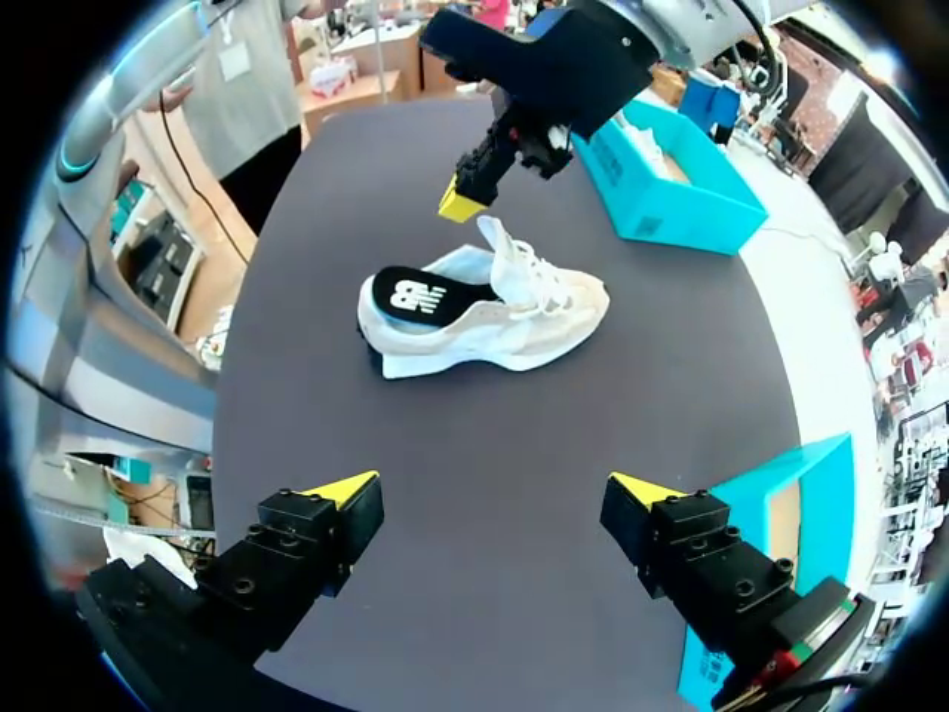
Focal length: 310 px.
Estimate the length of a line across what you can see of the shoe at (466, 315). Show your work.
Real size ≈ 21.6 cm
Opposite edges: (382, 361), (556, 267)
Size in the image = √((556 - 382)² + (361 - 267)²) = 198 px
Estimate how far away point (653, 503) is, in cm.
7.6
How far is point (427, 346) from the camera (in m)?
0.295
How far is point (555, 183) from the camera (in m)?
0.501
